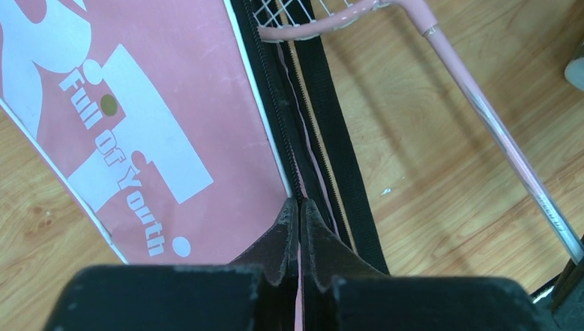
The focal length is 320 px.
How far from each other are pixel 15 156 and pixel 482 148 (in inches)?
13.08

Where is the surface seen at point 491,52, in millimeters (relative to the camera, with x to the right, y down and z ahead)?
(142, -80, 224)

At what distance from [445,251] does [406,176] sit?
0.066 meters

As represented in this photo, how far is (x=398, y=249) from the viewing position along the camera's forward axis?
9.41 inches

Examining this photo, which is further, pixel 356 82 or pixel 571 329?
pixel 356 82

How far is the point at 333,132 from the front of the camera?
0.698ft

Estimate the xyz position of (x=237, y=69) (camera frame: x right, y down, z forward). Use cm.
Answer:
(-3.1, -5.4, 18.5)

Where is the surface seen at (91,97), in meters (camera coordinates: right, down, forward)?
(-0.123, -0.042, 0.203)

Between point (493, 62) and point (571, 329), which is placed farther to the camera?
point (493, 62)

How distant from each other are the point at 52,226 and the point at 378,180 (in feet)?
0.778

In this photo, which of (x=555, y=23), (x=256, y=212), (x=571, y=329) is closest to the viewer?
(x=571, y=329)

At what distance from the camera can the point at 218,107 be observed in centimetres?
19.2

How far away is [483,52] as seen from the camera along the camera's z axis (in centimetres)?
22.4

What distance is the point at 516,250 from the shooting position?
23.9 centimetres

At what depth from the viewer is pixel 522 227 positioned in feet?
0.779

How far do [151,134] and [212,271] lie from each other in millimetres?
188

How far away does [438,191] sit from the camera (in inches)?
9.22

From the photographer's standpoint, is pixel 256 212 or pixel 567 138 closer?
pixel 256 212

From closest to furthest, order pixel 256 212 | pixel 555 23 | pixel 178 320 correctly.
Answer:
1. pixel 178 320
2. pixel 256 212
3. pixel 555 23

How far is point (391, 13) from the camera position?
221 mm

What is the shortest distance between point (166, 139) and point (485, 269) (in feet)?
0.814

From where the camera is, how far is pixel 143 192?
21.2cm

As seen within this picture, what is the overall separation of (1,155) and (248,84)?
0.187 metres
